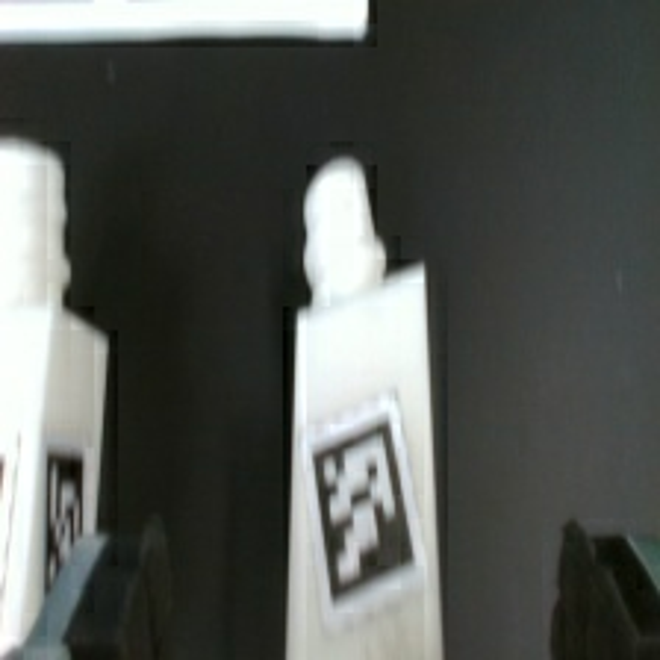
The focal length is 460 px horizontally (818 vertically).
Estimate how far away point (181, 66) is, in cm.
18.2
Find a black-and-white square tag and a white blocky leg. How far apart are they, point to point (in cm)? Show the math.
Black-and-white square tag: at (366, 531), depth ~ 10.8 cm
White blocky leg: at (363, 552), depth ~ 10.7 cm
Gap across the image ~ 0.3 cm
Depth gap = 10.8 - 10.7 = 0.1 cm
Total distance = sqrt(gap across the image**2 + depth gap**2) = sqrt(0.3**2 + 0.1**2) = 0.3 cm
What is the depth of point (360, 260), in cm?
13.1
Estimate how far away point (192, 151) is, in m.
0.173
